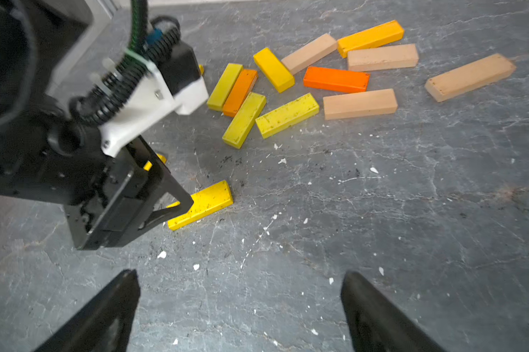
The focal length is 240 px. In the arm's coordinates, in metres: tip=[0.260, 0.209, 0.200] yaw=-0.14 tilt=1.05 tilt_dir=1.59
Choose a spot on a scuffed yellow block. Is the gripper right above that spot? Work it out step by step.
Scuffed yellow block: pixel (301, 108)
Spot straight below the gripper: (291, 299)
Offset right in the picture ~ 0.038 m
Offset up in the picture ~ 0.220 m
Picture right, in the arm's axes = (cos(yaw), sin(yaw)) = (cos(-0.14), sin(-0.14)) = (0.990, -0.140)
Picture up, in the arm's axes = (-sin(yaw), cos(yaw)) = (0.140, 0.990)
Move = offset right * picture right + offset up * picture up = 0.038 * (0.990, -0.140) + 0.220 * (0.140, 0.990) = (0.068, 0.212) m
Goal = tip + move = (0.260, 0.209) + (0.068, 0.212) = (0.328, 0.421) m
Distance to move = sqrt(0.068**2 + 0.212**2) = 0.223 m
Lined up (within 0.02 m)? 0.223 >= 0.02, so no
